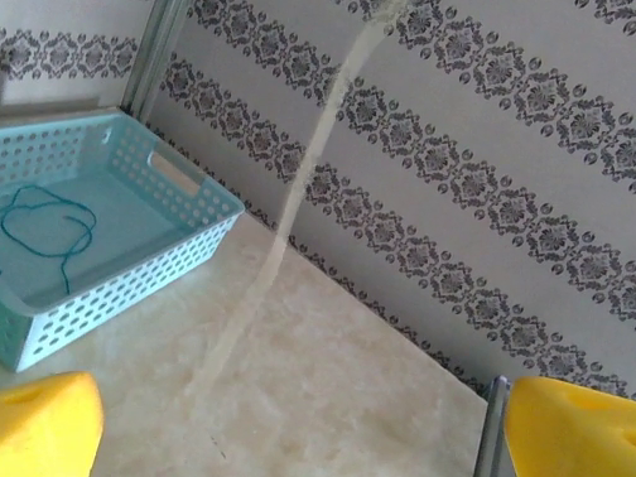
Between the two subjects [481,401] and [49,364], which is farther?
[481,401]

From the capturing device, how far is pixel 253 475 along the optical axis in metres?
0.42

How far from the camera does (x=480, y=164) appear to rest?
653 mm

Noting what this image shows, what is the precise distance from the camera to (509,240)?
2.188 ft

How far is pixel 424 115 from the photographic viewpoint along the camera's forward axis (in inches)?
26.10

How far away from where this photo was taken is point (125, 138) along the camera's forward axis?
607 mm

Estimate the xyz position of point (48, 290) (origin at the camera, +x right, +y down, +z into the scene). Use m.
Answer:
(-0.249, 0.049, 0.450)

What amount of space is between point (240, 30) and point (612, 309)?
0.64m

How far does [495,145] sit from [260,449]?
1.497 ft

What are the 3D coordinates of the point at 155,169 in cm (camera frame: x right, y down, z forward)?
(-20.0, -8.5, 60.4)

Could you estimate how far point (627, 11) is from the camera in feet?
1.76

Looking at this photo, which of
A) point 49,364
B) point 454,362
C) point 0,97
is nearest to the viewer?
point 49,364

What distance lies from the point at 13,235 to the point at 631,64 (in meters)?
0.68

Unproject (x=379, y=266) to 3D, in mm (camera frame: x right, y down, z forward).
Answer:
(92, 42, 758)

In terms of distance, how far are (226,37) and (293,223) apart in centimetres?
30.9

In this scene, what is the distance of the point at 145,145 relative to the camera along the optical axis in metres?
0.60

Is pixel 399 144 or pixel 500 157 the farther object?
pixel 399 144

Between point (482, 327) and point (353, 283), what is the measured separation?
0.649 ft

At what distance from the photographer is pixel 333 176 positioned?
2.448ft

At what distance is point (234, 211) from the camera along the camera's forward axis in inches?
21.92

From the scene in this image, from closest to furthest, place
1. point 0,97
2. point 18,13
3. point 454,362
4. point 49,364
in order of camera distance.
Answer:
point 49,364
point 18,13
point 0,97
point 454,362

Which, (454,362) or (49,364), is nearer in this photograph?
(49,364)

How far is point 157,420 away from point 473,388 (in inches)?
19.91
